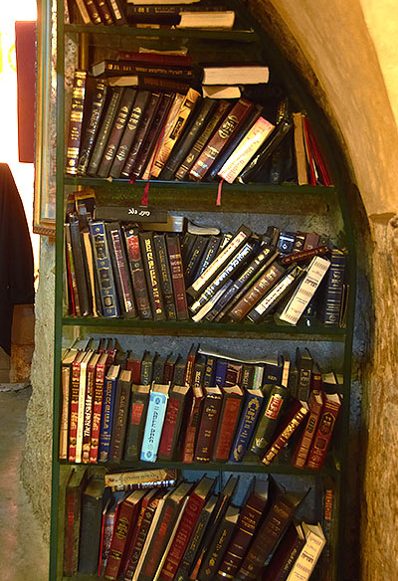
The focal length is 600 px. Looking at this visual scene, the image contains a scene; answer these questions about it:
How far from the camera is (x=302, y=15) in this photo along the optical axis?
1630mm

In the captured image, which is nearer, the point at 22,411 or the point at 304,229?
the point at 304,229

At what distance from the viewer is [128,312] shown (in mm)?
2017

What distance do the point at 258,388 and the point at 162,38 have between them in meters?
1.24

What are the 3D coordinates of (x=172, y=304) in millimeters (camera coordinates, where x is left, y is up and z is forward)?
(89, -49, 2021)

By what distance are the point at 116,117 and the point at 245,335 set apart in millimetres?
932

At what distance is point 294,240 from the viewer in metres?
2.05

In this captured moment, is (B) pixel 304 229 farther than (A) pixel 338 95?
Yes

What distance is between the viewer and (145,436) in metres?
2.03

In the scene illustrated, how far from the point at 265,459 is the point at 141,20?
149 cm

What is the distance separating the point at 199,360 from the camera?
2104mm

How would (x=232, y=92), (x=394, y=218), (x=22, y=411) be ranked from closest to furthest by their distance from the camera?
(x=394, y=218), (x=232, y=92), (x=22, y=411)

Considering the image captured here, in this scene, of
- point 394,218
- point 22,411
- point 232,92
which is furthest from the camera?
point 22,411

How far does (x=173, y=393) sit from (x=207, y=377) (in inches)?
5.9

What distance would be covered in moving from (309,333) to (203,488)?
70cm

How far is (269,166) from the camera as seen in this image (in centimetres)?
202

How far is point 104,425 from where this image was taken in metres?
2.02

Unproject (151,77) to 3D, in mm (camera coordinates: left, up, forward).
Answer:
(153, 692, 1940)

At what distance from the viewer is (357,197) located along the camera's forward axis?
205 cm

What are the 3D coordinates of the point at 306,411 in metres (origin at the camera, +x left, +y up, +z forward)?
(-0.36, -0.40, 1.97)

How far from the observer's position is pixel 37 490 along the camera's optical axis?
2.86 meters

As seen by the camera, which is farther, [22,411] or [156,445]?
[22,411]

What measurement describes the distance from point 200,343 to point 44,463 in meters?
1.05
